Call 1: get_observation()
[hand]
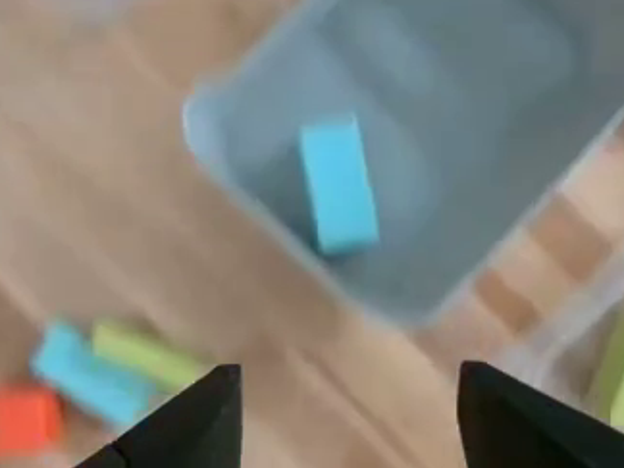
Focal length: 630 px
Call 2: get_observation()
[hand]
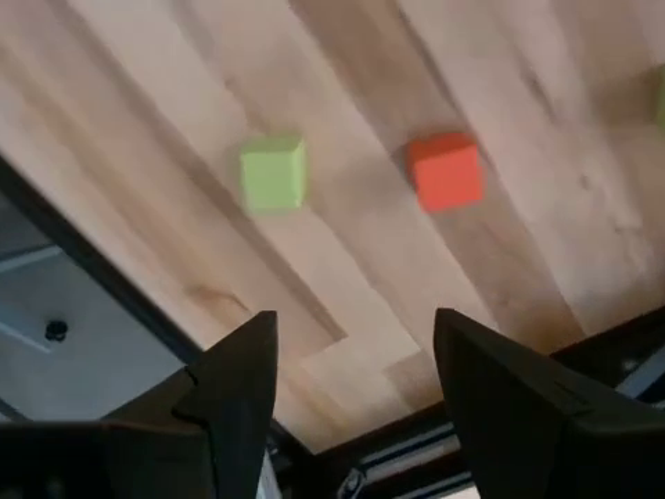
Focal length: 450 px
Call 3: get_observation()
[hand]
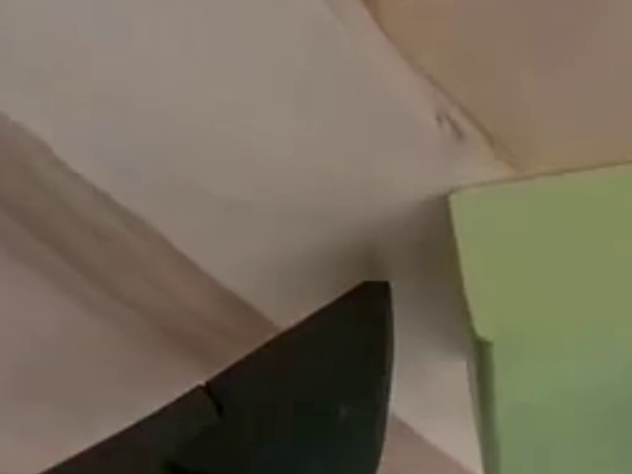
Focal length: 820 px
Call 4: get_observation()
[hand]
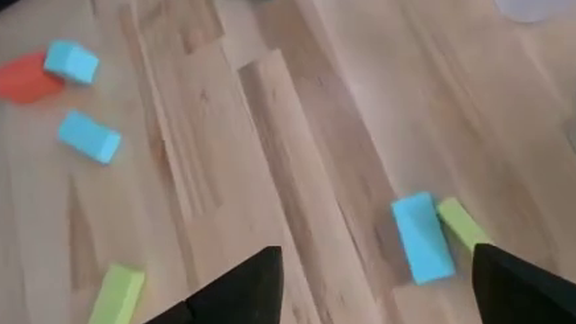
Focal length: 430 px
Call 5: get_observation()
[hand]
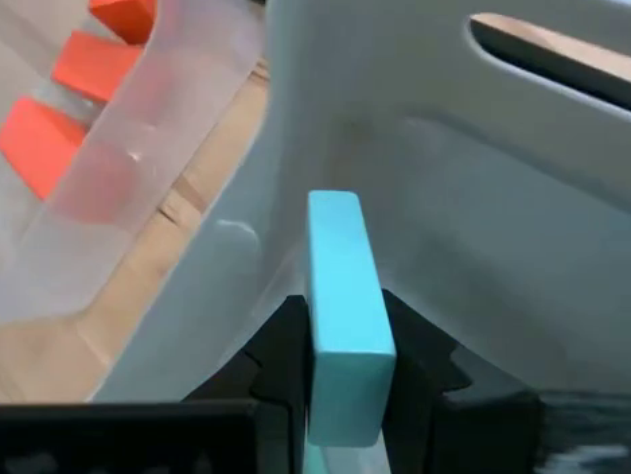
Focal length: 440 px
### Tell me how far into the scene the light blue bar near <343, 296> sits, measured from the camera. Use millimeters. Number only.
86

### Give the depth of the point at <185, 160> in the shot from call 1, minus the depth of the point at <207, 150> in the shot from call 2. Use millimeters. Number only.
93

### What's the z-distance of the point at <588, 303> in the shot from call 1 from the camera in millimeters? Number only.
348

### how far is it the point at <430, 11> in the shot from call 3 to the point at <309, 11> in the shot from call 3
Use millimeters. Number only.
13

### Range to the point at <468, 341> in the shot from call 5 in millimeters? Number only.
149

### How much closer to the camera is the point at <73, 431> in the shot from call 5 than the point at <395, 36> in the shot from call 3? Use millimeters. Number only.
58

